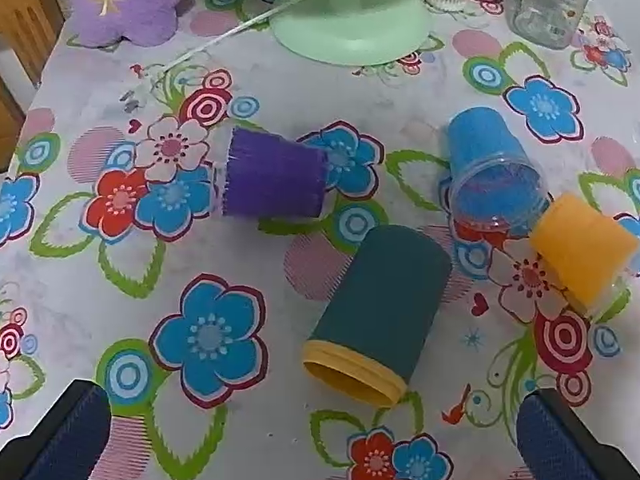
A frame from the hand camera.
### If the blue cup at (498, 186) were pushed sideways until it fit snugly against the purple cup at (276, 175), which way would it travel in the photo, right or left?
Left

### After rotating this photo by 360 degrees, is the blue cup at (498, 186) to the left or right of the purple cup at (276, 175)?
Right

